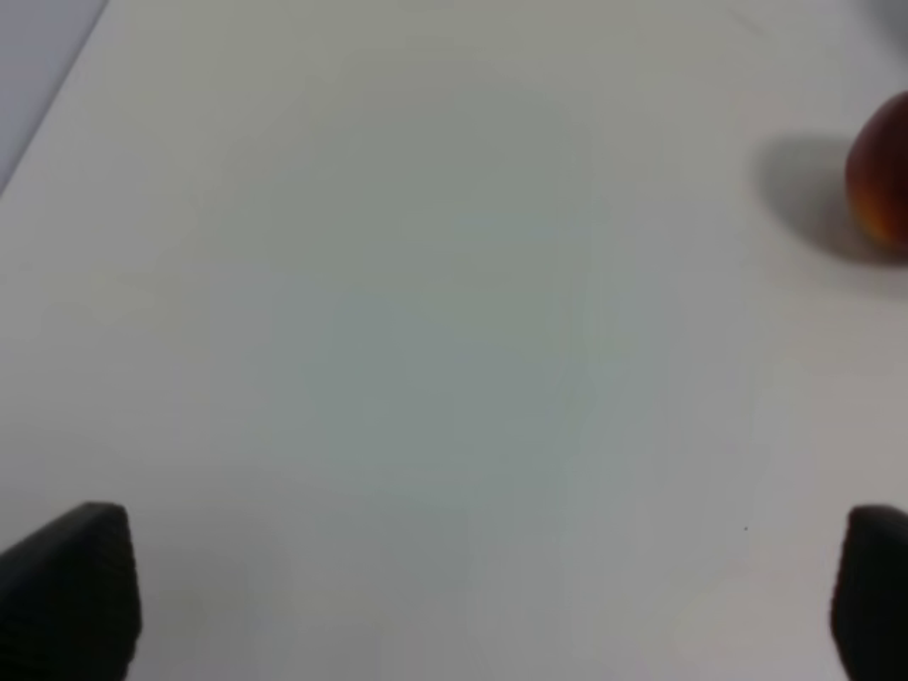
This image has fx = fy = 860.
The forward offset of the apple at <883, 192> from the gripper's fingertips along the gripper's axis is 0.286 m.
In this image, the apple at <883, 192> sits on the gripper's right.
